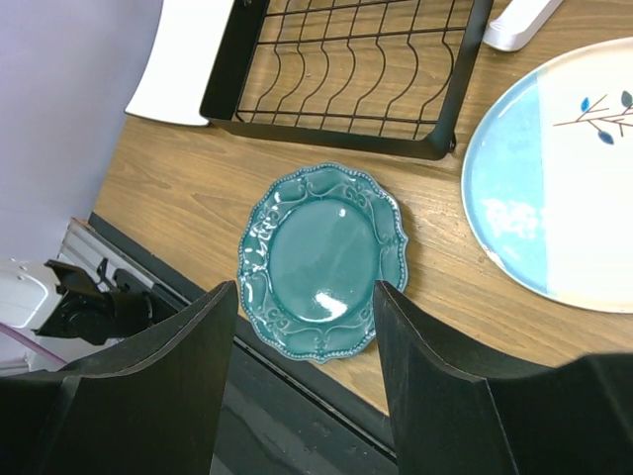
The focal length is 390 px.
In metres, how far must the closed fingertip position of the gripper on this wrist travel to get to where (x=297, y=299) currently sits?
0.27

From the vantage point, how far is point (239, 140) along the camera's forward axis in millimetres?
514

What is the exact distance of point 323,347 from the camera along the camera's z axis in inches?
14.86

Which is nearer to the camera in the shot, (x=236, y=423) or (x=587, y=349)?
(x=587, y=349)

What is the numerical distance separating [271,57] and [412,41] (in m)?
0.18

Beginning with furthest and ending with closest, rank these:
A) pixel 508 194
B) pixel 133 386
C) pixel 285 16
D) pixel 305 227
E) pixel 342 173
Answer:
pixel 285 16 > pixel 305 227 > pixel 342 173 > pixel 508 194 > pixel 133 386

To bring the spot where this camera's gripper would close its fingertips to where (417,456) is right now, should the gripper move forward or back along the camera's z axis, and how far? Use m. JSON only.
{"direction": "back", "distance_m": 0.066}

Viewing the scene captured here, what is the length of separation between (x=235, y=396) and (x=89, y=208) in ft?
1.62

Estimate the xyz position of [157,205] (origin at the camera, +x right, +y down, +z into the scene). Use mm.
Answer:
(-244, -52, 584)

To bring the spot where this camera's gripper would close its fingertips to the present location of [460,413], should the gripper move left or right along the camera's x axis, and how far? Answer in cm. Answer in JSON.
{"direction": "right", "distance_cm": 2.7}

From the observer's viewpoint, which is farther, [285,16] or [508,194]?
[285,16]

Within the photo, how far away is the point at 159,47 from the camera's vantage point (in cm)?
62.1

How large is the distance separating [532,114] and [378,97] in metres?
0.14

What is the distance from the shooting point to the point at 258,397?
434mm

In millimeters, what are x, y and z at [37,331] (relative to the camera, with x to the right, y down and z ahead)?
(-309, 100, 420)

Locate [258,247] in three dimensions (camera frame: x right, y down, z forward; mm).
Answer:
(-70, 10, 447)

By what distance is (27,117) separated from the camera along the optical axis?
0.59 meters

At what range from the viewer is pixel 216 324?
4.64 inches

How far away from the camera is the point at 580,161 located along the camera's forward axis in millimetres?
302

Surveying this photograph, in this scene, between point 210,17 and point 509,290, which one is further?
point 210,17

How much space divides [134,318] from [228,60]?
0.35 meters

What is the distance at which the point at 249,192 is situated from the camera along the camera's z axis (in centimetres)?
49.0

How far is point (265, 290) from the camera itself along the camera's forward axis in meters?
0.44

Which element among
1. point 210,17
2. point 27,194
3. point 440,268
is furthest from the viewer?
point 27,194

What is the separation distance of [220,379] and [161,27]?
0.68 m

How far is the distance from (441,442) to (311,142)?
0.38 metres

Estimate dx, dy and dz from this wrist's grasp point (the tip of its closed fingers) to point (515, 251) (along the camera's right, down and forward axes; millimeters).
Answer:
(167, -10, 167)
